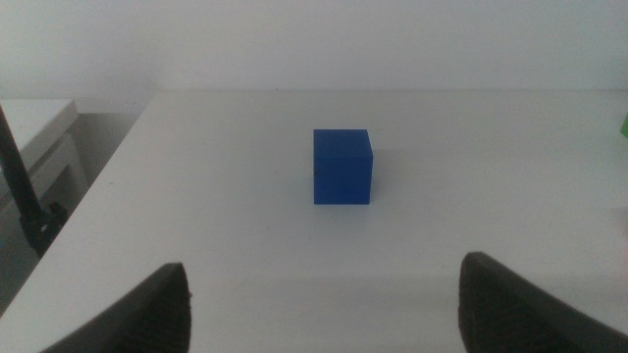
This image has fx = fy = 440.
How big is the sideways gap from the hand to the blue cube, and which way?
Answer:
Right: 2 cm.
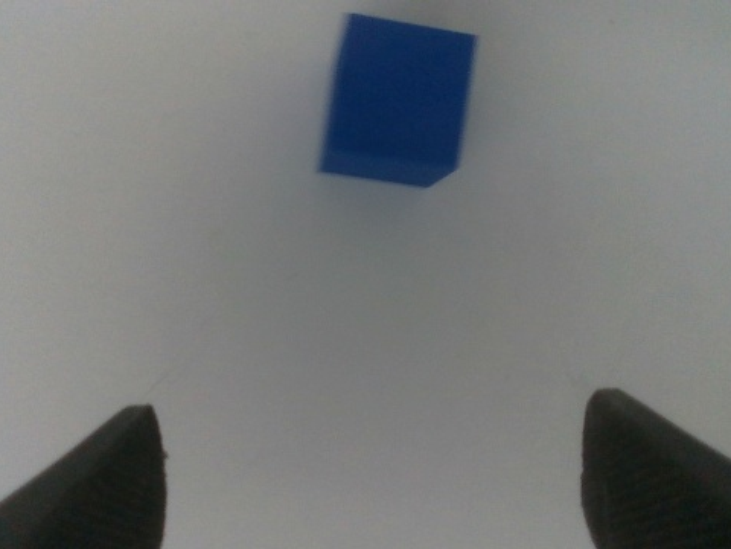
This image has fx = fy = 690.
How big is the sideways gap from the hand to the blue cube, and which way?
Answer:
Right: 1 cm.
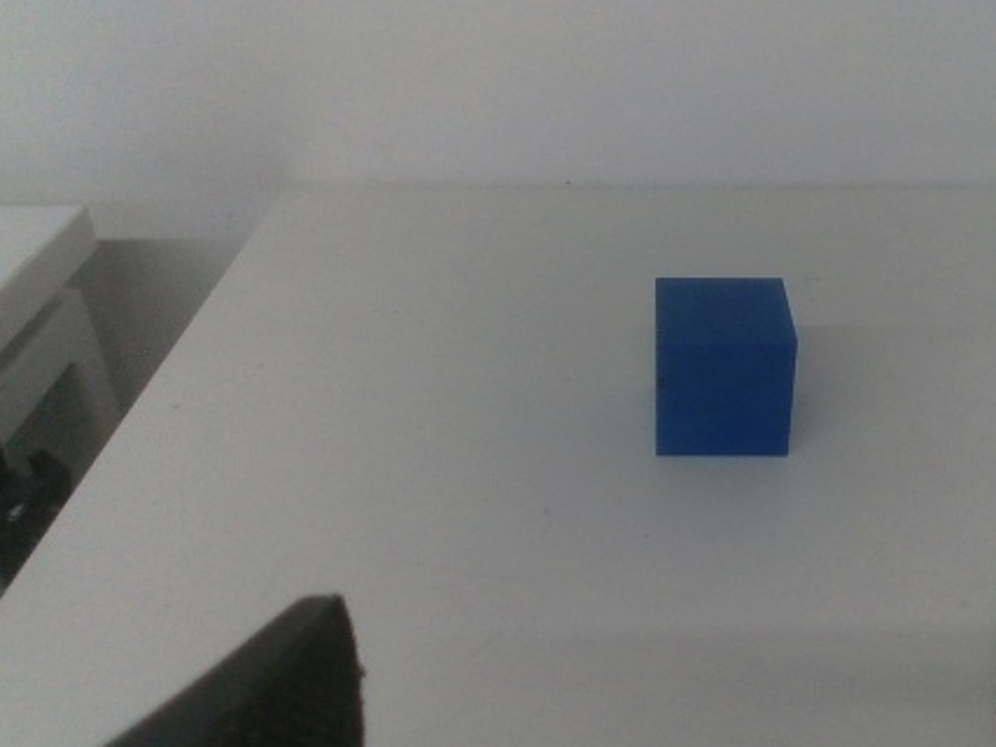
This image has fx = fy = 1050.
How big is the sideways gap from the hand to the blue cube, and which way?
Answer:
Right: 2 cm.
